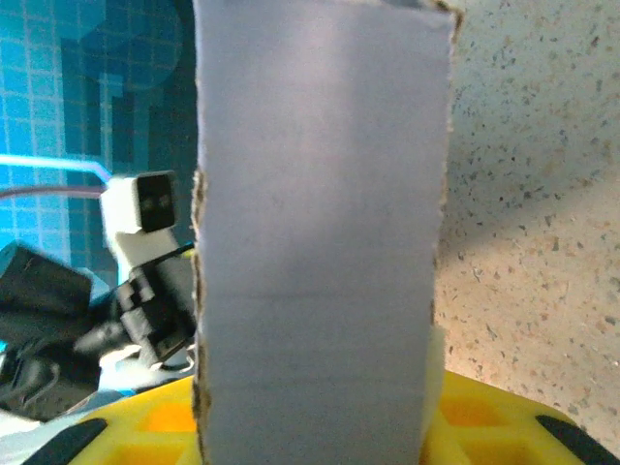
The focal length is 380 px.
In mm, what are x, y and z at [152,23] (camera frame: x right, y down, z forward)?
(-258, -346, 610)

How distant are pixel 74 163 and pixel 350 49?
2.362 ft

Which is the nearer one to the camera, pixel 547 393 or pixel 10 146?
pixel 547 393

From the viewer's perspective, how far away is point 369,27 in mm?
44

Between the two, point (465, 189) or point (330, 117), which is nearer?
point (330, 117)

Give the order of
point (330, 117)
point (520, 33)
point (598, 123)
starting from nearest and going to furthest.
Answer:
point (330, 117), point (598, 123), point (520, 33)

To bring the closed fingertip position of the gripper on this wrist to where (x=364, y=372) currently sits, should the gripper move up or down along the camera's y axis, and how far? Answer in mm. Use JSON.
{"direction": "up", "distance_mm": 16}

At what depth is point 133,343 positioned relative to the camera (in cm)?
28.2

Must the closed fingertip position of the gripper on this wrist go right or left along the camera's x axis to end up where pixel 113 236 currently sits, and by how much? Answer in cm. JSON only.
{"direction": "left", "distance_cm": 14.3}

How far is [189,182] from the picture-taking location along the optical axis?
0.702 m

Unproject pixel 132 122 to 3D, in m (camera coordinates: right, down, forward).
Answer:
(-0.306, -0.194, 0.643)

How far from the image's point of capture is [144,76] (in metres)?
0.628

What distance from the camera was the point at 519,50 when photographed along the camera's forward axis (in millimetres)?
141

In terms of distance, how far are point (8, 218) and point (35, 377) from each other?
467 mm

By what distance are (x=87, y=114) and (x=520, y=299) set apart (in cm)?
69.2

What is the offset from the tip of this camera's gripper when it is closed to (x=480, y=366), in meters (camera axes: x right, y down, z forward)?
(0.068, 0.019, 0.061)

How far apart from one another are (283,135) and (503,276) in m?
0.129

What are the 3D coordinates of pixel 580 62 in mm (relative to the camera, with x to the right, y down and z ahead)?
(86, -55, 120)

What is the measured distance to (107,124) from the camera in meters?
0.631

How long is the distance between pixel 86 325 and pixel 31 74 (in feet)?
1.660

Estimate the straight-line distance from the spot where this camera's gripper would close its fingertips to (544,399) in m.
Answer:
0.087

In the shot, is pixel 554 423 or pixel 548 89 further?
pixel 548 89

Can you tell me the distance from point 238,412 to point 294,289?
0.019 metres

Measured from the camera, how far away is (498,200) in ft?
0.487

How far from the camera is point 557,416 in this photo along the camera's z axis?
63 mm

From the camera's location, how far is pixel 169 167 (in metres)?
0.684

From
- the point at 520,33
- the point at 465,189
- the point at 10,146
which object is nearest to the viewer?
the point at 520,33
